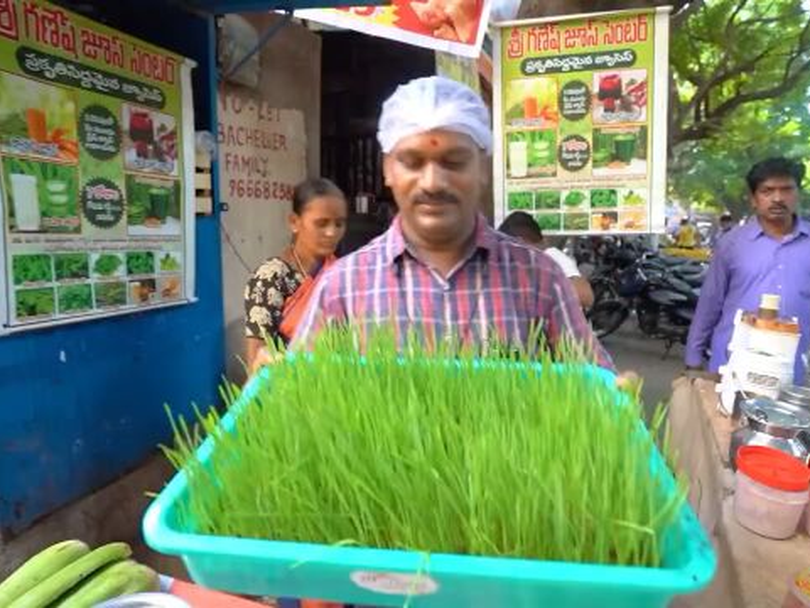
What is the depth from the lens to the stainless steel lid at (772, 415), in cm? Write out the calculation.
Edge pixels: (740, 409), (808, 426)
Physical size parallel to the image plane ≈ 18.4 cm
Size in pixels = √((808 − 740)² + (426 − 409)²) = 70 px
Focal length ≈ 570 px
Distance from the camera = focal length × physical size / size in pixels = 570 × 18.4 / 70 = 149.8 cm
